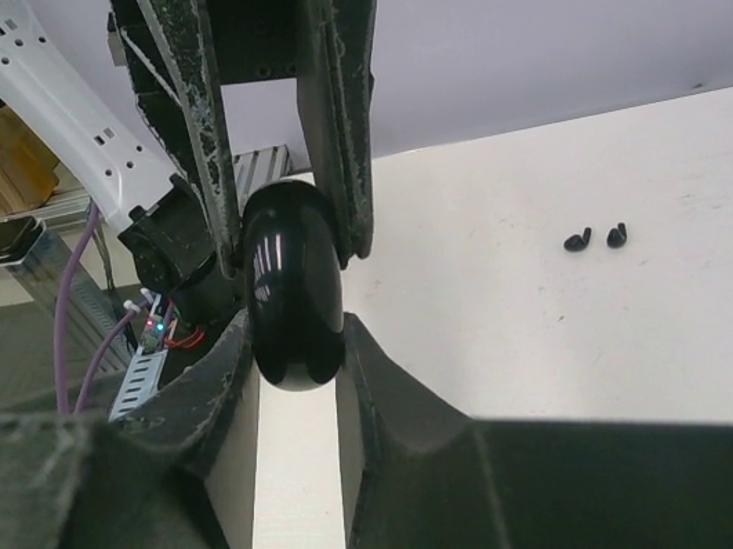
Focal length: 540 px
Query: Whats the length of the smooth black charging case
(Unit: mm) Just the number.
Result: 45
Query: Estimate how far from the lens the smooth black charging case is. (Unit: mm) Just the number.
Result: 107
Query: What's the actual width across the smooth black charging case? (Unit: mm) Just the number.
Result: 19
Query: What distance is the earbuds from the camera at? (Unit: mm) Just the number.
Result: 471
